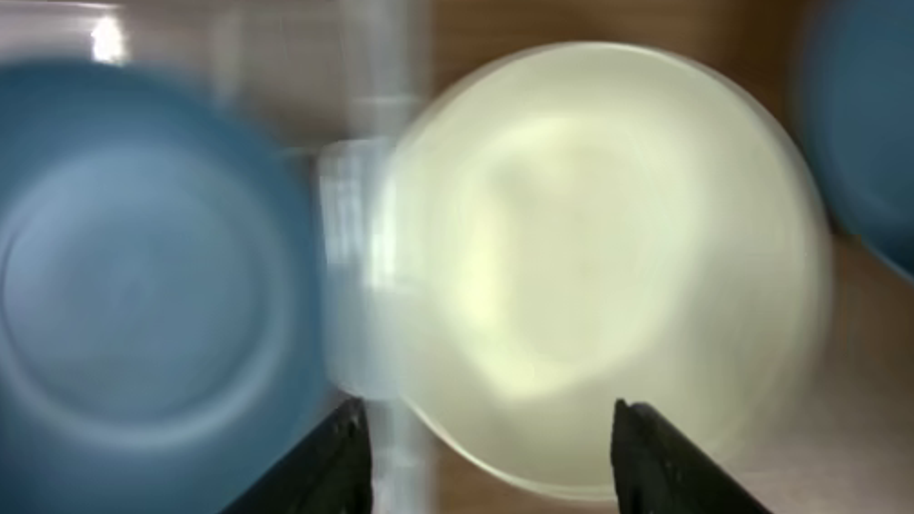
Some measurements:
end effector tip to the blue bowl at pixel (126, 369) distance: 25.3 cm
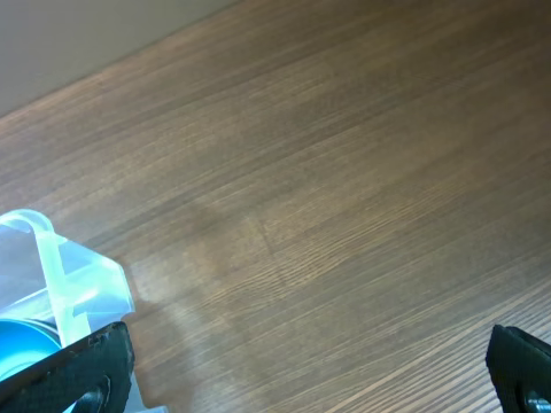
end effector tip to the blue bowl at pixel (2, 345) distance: 40.6 cm
